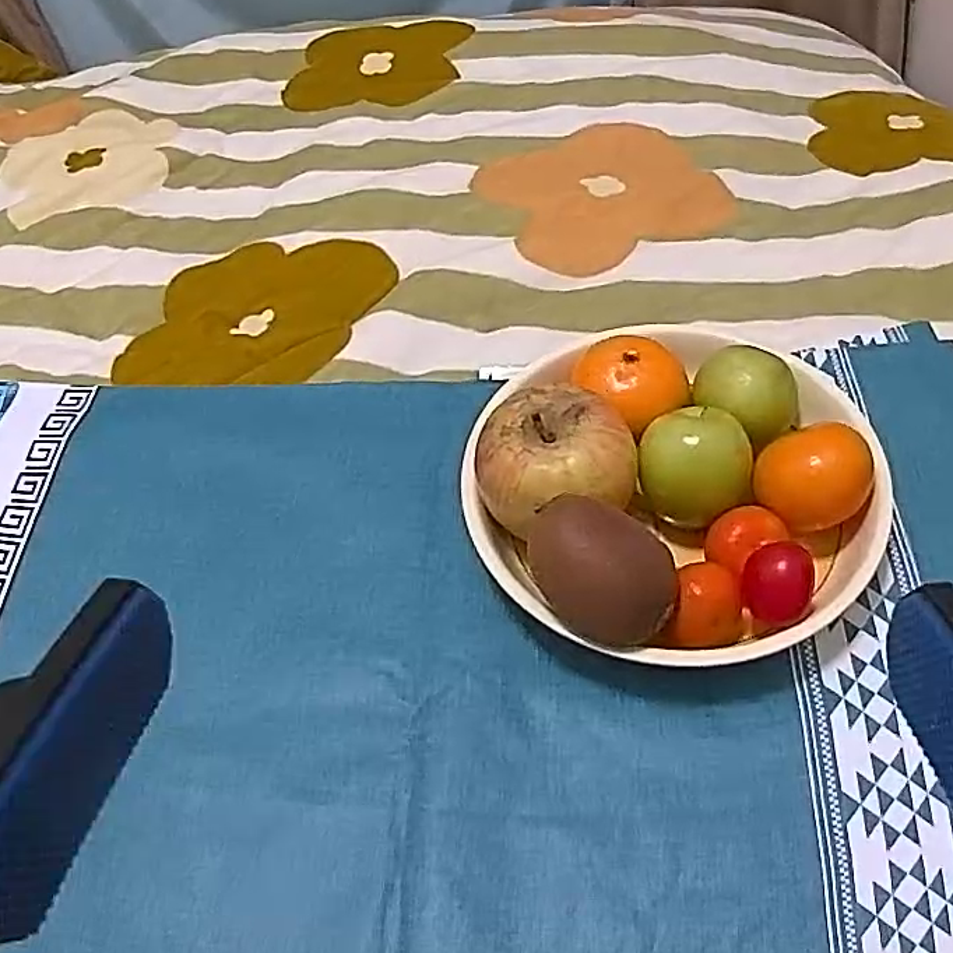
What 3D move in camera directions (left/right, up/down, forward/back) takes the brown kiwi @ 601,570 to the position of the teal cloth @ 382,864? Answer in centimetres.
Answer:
left: 8.5, down: 11.7, back: 2.8
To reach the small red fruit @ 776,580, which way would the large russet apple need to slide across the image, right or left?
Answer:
right
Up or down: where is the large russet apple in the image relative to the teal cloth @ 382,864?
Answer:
up
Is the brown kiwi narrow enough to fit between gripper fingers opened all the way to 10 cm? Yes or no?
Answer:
yes
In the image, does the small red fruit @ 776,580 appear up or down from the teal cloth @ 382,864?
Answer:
up
